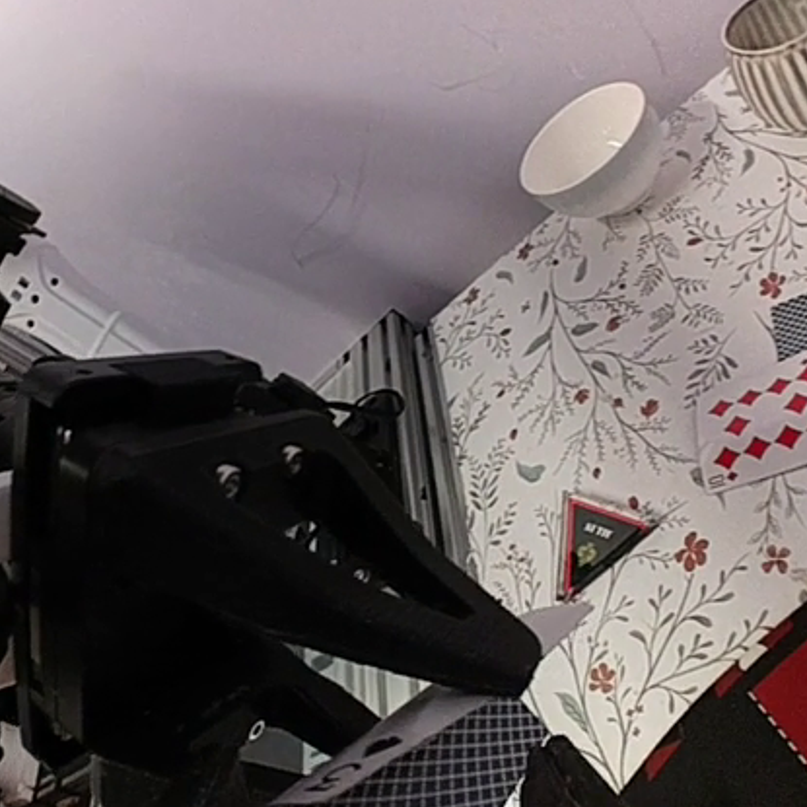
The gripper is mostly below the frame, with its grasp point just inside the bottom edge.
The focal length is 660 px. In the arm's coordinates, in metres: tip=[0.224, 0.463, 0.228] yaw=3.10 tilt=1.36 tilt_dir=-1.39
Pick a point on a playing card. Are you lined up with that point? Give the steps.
Playing card: at (776, 421)
Going straight down, the gripper lands at: (434, 783)
Offset right in the image ≈ 0.070 m
Offset up in the image ≈ 0.178 m
Image right, in the arm's axes = (cos(yaw), sin(yaw)) = (cos(3.10), sin(3.10)) = (-0.999, 0.042)
Image up, in the arm's axes = (-sin(yaw), cos(yaw)) = (-0.042, -0.999)
Move = offset right × image right + offset up × image up = 0.070 × (-0.999, 0.042) + 0.178 × (-0.042, -0.999) = (-0.077, -0.175) m
Goal = tip + move = (0.224, 0.463) + (-0.077, -0.175) = (0.147, 0.288) m
Length of the move = √((-0.077)² + (-0.175)²) = 0.191 m
Lined up (within 0.02 m)? 0.191 ≥ 0.02, so no
